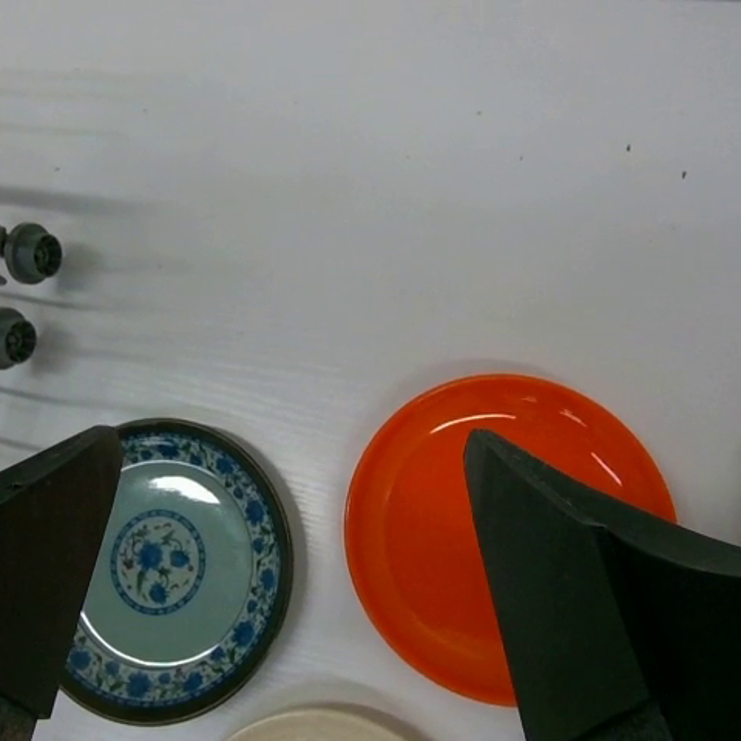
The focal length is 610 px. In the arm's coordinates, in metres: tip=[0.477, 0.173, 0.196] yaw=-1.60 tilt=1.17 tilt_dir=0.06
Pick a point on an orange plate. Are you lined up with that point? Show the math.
Orange plate: at (414, 556)
Spot straight below the gripper: (365, 496)
Gap right in the picture ≈ 0.023 m
Gap up in the picture ≈ -0.028 m
Picture right, in the arm's axes = (cos(yaw), sin(yaw)) = (cos(-1.60), sin(-1.60)) = (-0.029, -1.000)
Picture up, in the arm's axes = (-sin(yaw), cos(yaw)) = (1.000, -0.029)
Move = gap right * picture right + gap up * picture up = 0.023 * (-0.029, -1.000) + (-0.028) * (1.000, -0.029) = (-0.029, -0.022) m
Target = tip + move = (0.477, 0.173) + (-0.029, -0.022) = (0.448, 0.151) m
Distance to move = sqrt((-0.029)^2 + (-0.022)^2) = 0.036 m
Lined up (within 0.02 m)? 0.036 >= 0.02, so no
